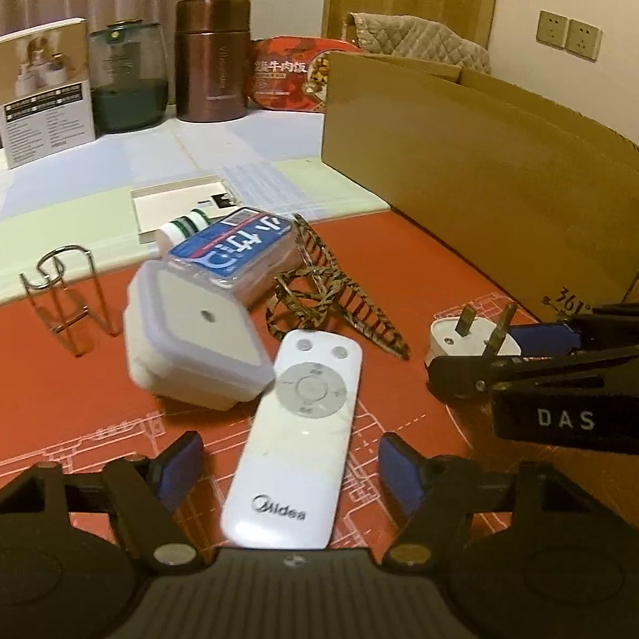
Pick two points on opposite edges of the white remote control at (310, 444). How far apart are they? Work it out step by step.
True size ~ 4.1 cm
Endpoints: (250, 432), (347, 452)
Apparent size = sqrt((347 - 250)**2 + (452 - 432)**2) = 99 px
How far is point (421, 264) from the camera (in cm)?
28.6
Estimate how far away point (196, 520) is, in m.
0.15
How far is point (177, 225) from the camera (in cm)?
25.1
